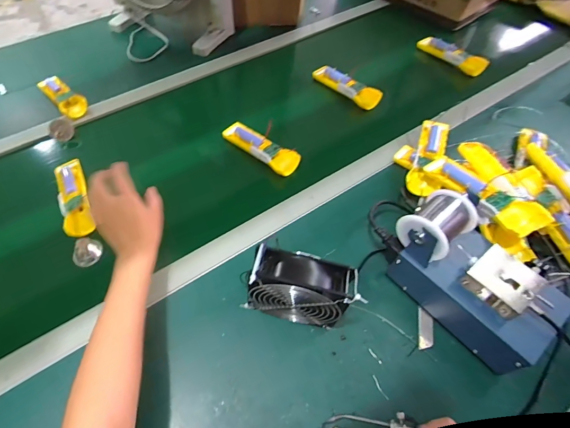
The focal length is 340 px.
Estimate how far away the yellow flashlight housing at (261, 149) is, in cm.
65.3
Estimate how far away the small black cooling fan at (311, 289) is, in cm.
43.3
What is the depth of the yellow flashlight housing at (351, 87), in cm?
76.4
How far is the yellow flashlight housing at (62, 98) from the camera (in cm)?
72.8
